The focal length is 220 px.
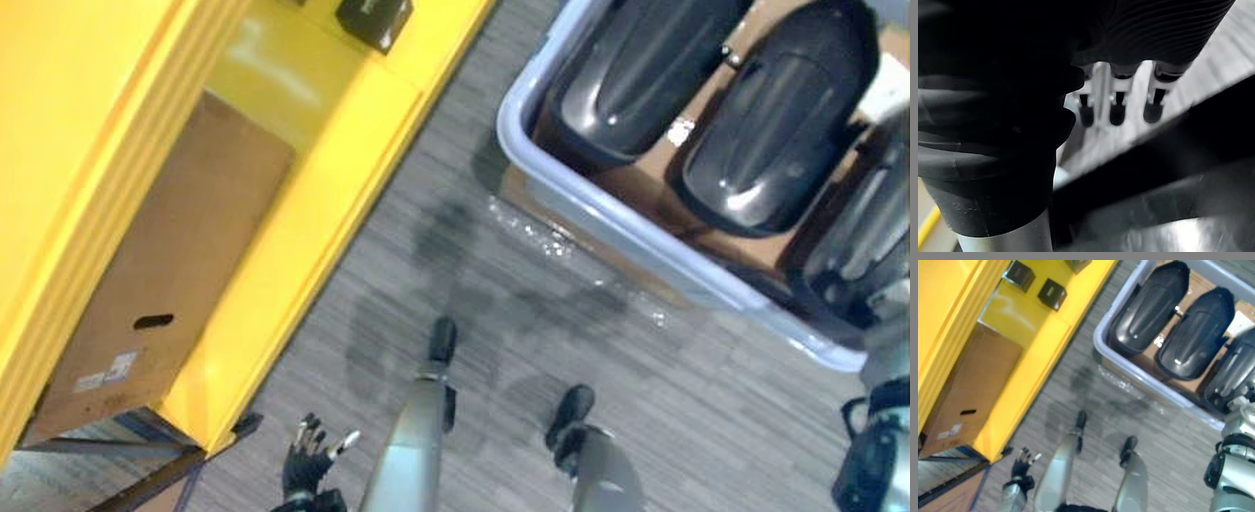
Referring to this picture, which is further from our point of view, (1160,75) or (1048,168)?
(1160,75)

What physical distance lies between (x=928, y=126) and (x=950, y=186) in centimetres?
2.0

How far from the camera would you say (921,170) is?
0.188 ft

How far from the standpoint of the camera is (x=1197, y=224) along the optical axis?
3.55 inches

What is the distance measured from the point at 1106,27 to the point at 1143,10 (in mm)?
11

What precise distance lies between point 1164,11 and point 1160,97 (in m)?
0.080

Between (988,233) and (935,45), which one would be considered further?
(988,233)

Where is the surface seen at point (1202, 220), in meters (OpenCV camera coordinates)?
(0.050, 0.041, 0.091)

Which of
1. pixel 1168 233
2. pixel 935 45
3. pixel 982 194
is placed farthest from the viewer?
pixel 1168 233

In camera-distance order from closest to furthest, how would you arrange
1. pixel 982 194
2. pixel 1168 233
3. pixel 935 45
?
pixel 935 45
pixel 982 194
pixel 1168 233

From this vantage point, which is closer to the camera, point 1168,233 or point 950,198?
point 950,198

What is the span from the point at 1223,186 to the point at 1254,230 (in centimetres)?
2.2

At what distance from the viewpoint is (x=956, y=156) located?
0.057m

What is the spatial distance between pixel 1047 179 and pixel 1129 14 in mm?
59

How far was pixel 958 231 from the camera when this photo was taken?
0.073 metres

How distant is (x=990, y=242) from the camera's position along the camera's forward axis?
7.2 cm

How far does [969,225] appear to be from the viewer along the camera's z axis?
7.0 cm

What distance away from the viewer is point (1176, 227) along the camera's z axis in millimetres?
95

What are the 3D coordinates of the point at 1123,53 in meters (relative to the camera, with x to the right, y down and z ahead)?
(0.014, -0.027, 0.085)

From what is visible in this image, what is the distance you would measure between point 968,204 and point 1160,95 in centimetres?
11.8

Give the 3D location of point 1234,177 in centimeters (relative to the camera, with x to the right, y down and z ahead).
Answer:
(6.9, 2.4, 10.0)

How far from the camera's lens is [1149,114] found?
15.3 centimetres

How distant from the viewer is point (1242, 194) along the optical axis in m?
0.093
